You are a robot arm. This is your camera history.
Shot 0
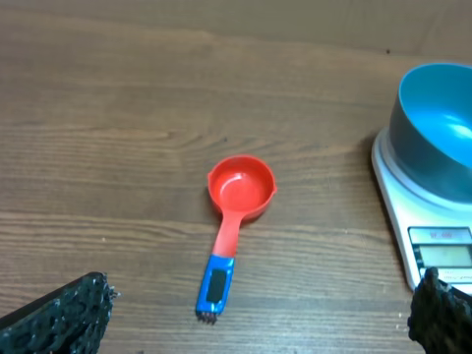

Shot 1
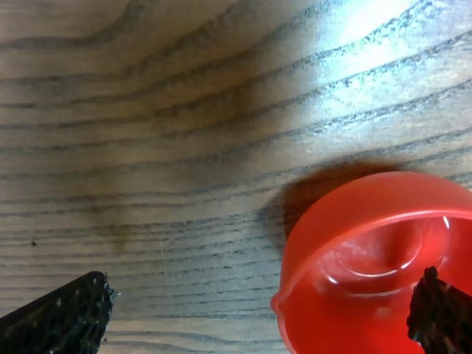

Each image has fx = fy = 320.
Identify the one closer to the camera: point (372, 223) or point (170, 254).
Of point (372, 223) and point (170, 254), the camera is closer to point (372, 223).
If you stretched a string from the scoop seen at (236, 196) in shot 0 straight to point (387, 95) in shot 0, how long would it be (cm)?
A straight line from the scoop seen at (236, 196) in shot 0 to point (387, 95) in shot 0 would be 30.2 cm long.
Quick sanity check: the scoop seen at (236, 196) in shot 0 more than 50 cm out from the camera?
no
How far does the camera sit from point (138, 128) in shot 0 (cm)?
Along the camera's viewing axis, point (138, 128) in shot 0 is 39.3 cm out.
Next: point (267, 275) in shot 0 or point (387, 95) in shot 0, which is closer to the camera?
Looking at point (267, 275) in shot 0 and point (387, 95) in shot 0, the camera sits closer to point (267, 275) in shot 0.
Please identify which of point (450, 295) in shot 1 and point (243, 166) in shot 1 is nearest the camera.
Weighing point (450, 295) in shot 1 against point (243, 166) in shot 1 for camera distance, the nearer is point (450, 295) in shot 1.
